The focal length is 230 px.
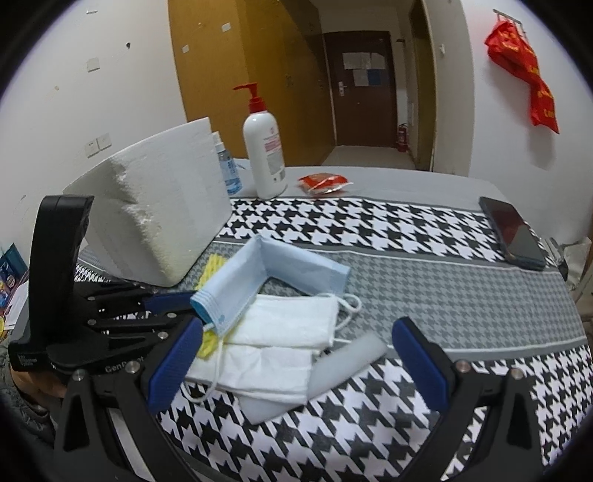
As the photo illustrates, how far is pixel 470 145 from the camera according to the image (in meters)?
0.838

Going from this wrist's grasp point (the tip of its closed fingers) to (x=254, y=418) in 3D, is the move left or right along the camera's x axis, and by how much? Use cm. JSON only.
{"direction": "left", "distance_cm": 2.9}

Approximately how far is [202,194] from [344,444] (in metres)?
0.298

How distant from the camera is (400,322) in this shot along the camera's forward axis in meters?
0.099

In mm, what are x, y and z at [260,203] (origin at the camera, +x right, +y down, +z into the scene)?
(-61, -81, 369)

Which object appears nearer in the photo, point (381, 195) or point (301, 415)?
point (301, 415)

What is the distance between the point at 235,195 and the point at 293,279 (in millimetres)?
277

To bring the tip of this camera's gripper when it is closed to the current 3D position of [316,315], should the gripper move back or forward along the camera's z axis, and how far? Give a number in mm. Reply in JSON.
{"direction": "forward", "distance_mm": 29}

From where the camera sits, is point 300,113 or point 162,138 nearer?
point 162,138

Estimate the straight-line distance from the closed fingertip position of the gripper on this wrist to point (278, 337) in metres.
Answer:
0.038

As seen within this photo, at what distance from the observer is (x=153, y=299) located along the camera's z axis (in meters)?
0.164

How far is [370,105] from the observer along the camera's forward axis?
2.900 m

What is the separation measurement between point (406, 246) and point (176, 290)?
10.47 inches

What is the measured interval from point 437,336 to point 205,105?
1.719m

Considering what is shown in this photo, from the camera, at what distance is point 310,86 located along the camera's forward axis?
2105 millimetres

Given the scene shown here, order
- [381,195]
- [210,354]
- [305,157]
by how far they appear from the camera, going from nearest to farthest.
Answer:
[210,354] < [381,195] < [305,157]

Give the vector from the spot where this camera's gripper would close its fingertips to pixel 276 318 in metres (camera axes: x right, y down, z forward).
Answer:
(-0.016, 0.012, 0.034)

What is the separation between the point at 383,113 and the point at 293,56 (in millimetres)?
1987

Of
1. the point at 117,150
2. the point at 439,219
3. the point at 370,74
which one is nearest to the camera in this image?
the point at 439,219

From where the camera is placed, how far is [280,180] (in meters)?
0.374

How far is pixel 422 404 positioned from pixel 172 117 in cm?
180.7

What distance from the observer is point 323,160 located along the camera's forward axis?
283.6 centimetres

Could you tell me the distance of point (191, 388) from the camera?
0.141m

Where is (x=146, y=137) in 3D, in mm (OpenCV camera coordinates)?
(-955, -728, 1066)

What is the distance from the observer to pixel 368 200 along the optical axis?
1.069 ft

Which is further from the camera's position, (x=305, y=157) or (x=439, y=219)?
(x=305, y=157)

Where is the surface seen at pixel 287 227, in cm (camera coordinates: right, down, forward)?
(-1.3, -3.3, 29.8)
